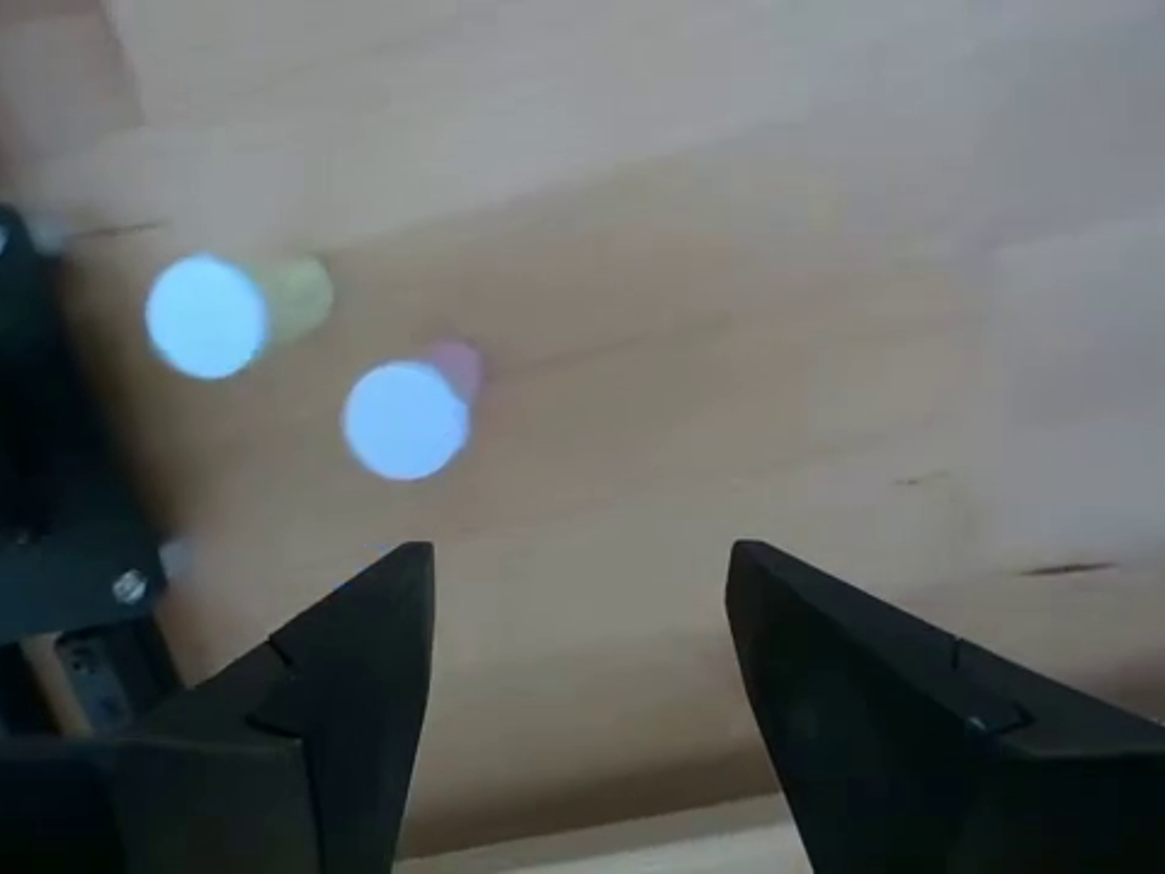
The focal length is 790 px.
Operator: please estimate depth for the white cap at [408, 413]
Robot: ~17.9 cm
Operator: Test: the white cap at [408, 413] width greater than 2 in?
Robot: no
